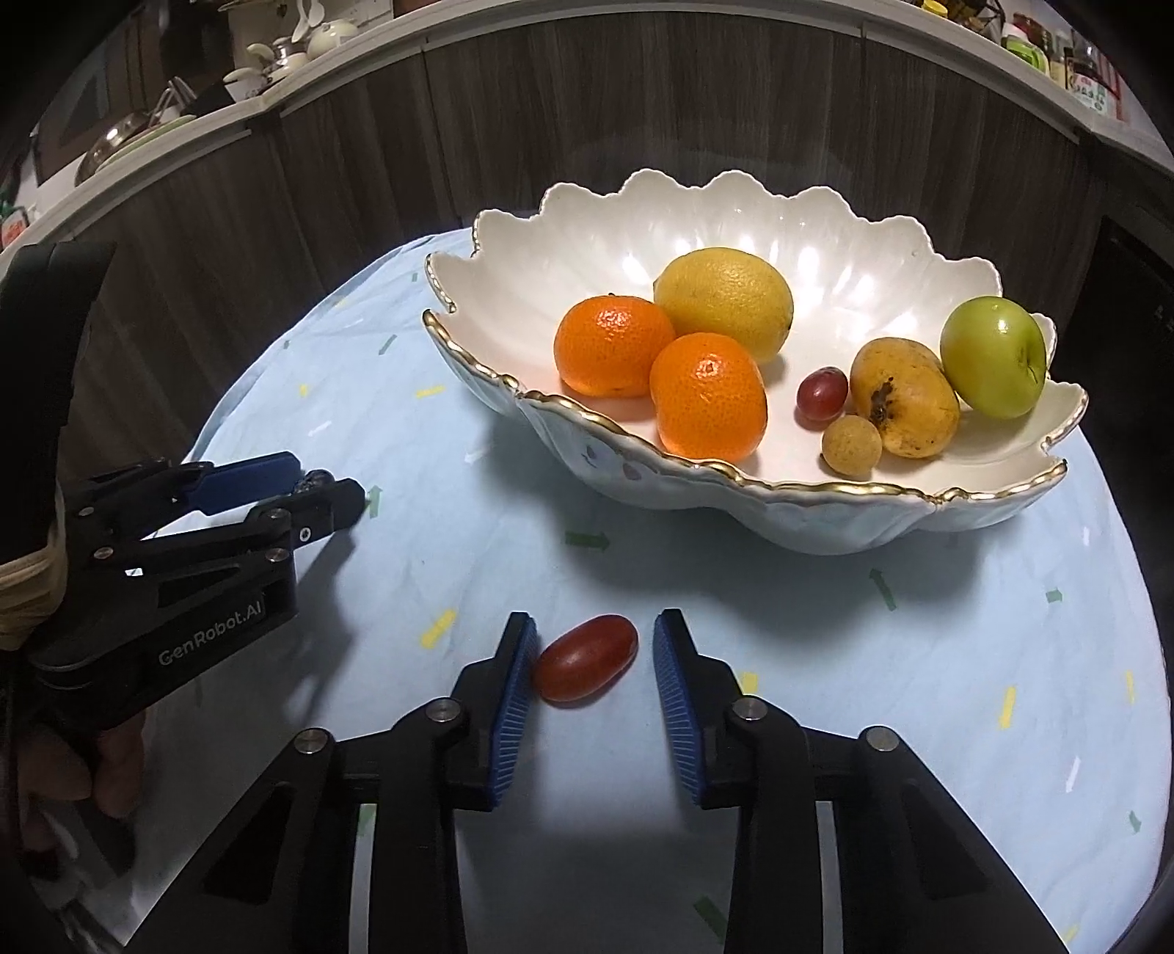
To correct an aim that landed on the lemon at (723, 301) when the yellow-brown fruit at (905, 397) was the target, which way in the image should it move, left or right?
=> Right.
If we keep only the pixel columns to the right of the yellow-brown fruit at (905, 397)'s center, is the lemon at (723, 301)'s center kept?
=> No.
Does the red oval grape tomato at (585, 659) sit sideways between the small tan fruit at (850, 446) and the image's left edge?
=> Yes.
